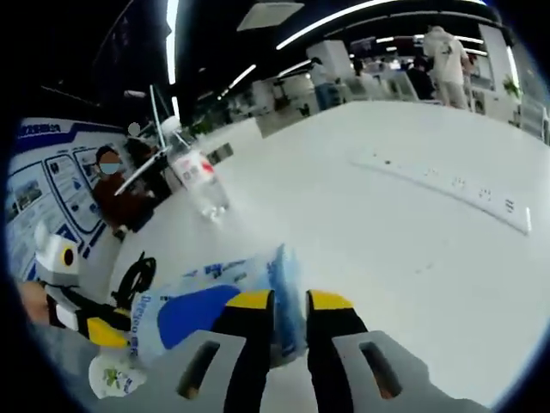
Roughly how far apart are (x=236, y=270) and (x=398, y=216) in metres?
0.17

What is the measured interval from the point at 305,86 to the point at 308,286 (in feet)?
18.97

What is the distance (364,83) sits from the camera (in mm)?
2000

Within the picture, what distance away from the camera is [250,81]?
4.34 m

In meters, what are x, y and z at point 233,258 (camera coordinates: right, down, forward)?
(-0.062, 0.056, 0.201)

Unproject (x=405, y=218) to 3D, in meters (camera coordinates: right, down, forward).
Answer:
(0.122, 0.008, 0.159)

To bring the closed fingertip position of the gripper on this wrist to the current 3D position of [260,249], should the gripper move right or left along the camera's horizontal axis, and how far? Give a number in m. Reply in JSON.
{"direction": "left", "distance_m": 0.039}

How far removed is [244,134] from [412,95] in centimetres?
193.6

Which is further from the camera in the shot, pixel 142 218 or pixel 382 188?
pixel 142 218

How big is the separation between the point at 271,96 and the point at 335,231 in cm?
570.8

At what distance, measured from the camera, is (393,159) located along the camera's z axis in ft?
0.82

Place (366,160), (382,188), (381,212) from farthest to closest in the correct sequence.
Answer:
1. (366,160)
2. (382,188)
3. (381,212)

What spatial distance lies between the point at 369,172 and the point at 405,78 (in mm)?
2062

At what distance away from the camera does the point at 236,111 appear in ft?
15.24

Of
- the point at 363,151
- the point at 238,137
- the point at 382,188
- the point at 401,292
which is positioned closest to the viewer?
the point at 401,292

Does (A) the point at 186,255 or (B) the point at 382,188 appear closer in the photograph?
(B) the point at 382,188

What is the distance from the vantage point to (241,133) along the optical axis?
1.83 m

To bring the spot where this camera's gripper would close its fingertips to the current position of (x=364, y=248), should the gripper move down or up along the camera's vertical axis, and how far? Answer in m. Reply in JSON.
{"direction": "up", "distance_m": 0.021}

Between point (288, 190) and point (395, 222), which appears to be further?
point (288, 190)

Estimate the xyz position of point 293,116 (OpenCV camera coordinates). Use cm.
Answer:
(20.6, -265.7, 470.7)

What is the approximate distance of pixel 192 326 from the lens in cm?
12.2

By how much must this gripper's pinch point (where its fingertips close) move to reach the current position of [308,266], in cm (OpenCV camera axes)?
(0.9, -0.4, 3.2)

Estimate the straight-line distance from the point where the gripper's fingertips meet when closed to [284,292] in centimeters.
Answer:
1.5

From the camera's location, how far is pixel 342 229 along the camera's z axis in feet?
0.59

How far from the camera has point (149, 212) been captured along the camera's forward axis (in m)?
0.47

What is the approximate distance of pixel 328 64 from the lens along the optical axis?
12.898ft

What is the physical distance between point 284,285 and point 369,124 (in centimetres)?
46.7
